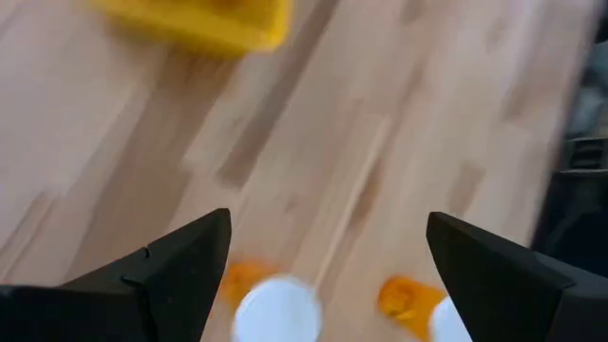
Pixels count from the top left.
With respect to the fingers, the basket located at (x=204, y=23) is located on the left.
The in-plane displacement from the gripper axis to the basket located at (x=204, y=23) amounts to 2.4 inches left and 2.9 inches up.
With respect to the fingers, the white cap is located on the left.
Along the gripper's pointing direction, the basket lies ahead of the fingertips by 2.9 inches.
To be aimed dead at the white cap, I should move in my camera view down.
